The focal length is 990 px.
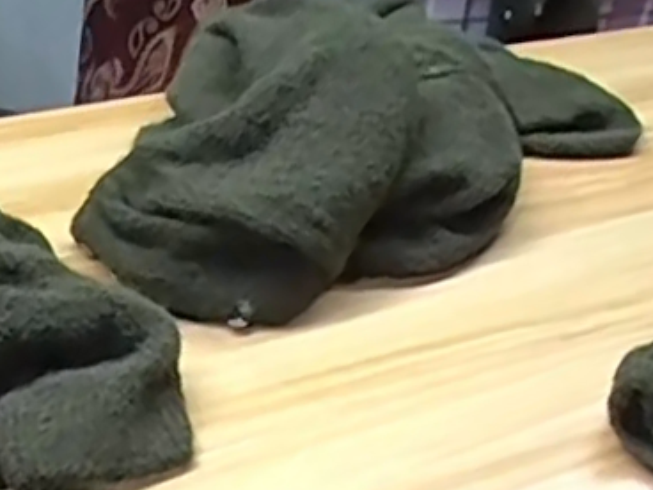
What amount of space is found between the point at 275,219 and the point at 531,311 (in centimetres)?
21.8

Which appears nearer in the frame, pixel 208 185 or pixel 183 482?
pixel 183 482

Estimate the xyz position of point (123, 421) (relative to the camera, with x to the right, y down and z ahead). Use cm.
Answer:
(-12.2, 10.6, 59.3)

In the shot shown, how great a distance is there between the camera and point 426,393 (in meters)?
0.695

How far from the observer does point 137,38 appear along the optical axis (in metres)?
1.558

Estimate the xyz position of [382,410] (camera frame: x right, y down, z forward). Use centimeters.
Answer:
(3.8, 11.4, 67.8)

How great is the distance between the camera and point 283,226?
2.359 ft

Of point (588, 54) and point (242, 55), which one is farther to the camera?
point (588, 54)

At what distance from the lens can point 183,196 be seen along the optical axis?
735mm

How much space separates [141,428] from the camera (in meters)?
0.604

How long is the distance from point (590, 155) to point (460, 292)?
0.303 meters

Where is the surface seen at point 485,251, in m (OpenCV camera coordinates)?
(0.136, 0.005, 0.855)

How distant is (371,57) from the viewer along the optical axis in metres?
0.809

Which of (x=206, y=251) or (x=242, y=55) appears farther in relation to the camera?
(x=242, y=55)

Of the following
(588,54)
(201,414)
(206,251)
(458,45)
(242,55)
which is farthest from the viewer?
(588,54)

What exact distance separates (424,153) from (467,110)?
0.293ft

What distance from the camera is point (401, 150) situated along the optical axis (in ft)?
2.595

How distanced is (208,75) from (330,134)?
162mm

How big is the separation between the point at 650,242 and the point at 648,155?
0.180 m

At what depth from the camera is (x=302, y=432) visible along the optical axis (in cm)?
65.0

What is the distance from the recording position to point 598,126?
1018 mm

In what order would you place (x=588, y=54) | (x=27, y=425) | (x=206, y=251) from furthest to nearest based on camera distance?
(x=588, y=54), (x=206, y=251), (x=27, y=425)

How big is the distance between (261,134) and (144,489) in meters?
0.304
